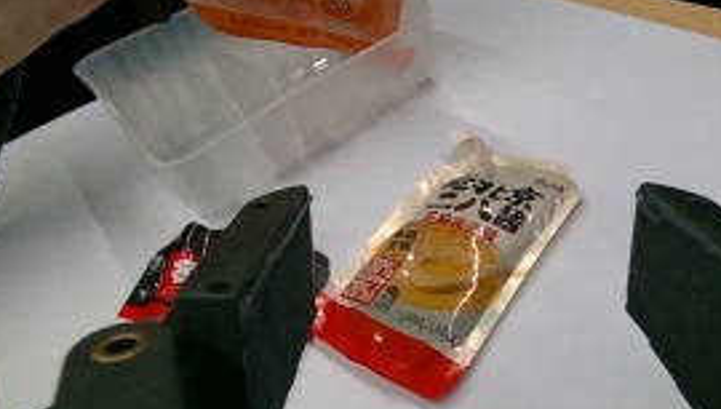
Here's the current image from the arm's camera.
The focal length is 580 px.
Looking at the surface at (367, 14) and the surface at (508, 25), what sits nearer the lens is the surface at (367, 14).
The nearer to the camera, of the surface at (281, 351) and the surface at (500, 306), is the surface at (281, 351).
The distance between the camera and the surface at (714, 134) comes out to thirty-two centimetres.
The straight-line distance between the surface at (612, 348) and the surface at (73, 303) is thirty-two centimetres.
